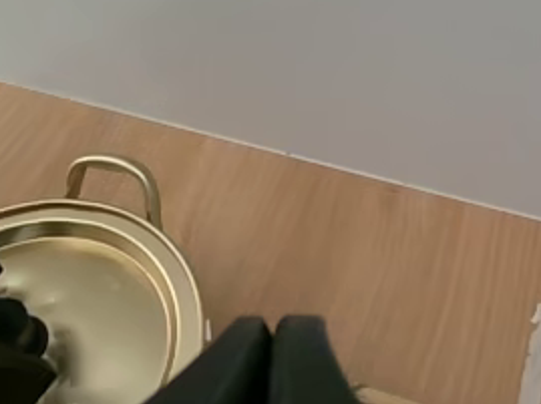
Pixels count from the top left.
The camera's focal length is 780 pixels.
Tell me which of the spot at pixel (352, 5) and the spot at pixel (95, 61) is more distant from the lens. the spot at pixel (95, 61)
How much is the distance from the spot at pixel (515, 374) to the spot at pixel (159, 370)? 19.3 centimeters
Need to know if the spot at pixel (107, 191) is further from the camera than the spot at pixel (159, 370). yes
